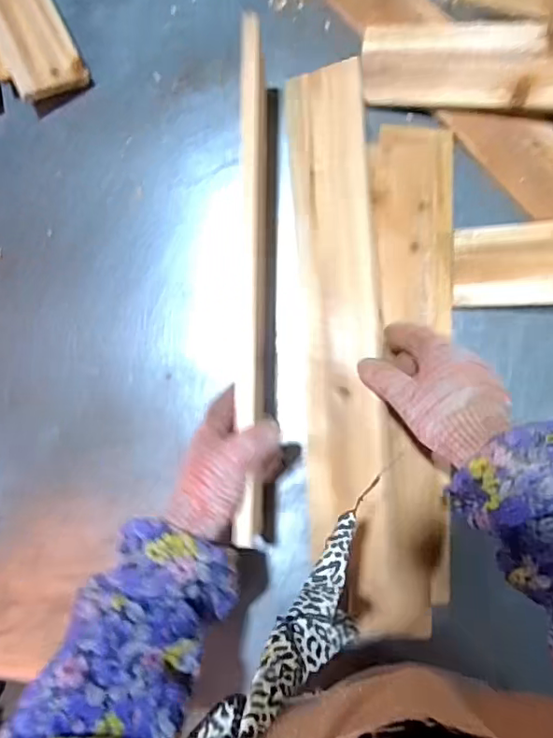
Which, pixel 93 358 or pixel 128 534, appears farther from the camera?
pixel 93 358

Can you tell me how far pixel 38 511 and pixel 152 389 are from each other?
191 mm

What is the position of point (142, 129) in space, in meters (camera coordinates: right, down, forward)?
(-0.155, -0.278, 0.617)

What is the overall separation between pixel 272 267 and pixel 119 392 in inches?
8.83

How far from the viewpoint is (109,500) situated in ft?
1.984

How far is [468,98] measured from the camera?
21.88 inches

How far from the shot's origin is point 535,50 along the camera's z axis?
52.9 centimetres

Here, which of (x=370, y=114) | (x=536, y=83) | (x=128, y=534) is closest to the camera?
(x=128, y=534)

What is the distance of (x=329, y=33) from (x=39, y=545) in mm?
666

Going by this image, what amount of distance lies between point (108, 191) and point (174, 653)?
48.8 cm

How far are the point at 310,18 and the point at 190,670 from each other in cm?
67.0

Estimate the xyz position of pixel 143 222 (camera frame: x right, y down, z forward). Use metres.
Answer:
(-0.154, -0.170, 0.618)

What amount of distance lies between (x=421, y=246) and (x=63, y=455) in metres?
0.456

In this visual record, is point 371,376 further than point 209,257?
No

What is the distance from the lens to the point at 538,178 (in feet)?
1.822

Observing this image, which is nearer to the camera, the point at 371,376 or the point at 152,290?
the point at 371,376

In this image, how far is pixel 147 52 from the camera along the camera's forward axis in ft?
2.020

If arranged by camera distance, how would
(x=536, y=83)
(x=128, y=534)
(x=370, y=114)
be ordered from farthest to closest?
(x=370, y=114)
(x=536, y=83)
(x=128, y=534)

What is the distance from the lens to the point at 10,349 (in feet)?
1.989

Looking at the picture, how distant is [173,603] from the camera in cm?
41.2

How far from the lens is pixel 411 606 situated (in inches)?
20.60

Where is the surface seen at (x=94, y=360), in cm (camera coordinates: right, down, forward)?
(-20.4, -1.0, 59.9)

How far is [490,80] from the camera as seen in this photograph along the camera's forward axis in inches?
21.44
